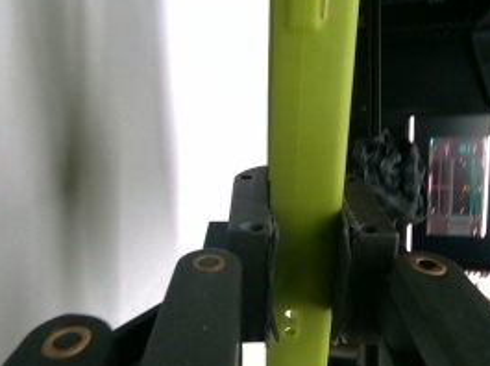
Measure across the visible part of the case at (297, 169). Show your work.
Physical span ≈ 1.5 cm
Edge pixels: (268, 169), (344, 170)
Span in the image = √((344 - 268)² + (170 - 169)²) = 76 px
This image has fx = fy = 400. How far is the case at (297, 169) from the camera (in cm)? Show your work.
Distance = focal length × physical span / span in the image = 400 × 1.5 / 76 = 7.9 cm
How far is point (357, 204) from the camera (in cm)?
8.5
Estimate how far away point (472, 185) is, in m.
1.277
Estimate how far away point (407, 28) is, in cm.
130.8
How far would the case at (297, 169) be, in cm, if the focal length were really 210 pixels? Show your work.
Distance = focal length × physical span / span in the image = 210 × 1.5 / 76 = 4.1 cm
